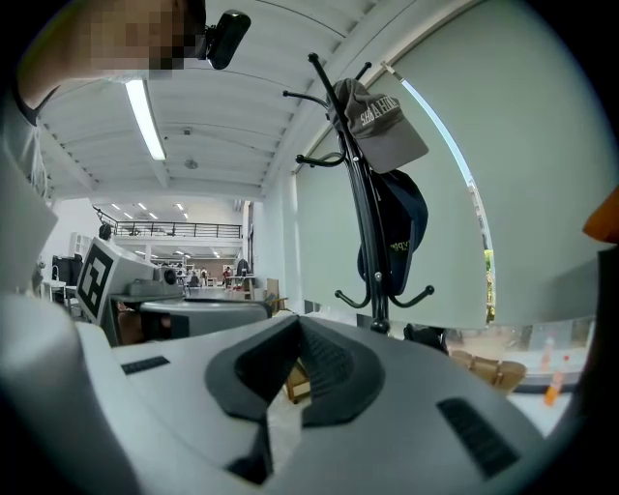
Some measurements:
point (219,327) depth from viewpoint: 8 centimetres
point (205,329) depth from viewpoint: 8 centimetres
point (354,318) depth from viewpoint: 119 centimetres
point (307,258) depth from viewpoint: 178 centimetres
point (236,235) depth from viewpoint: 376 centimetres
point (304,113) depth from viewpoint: 131 centimetres
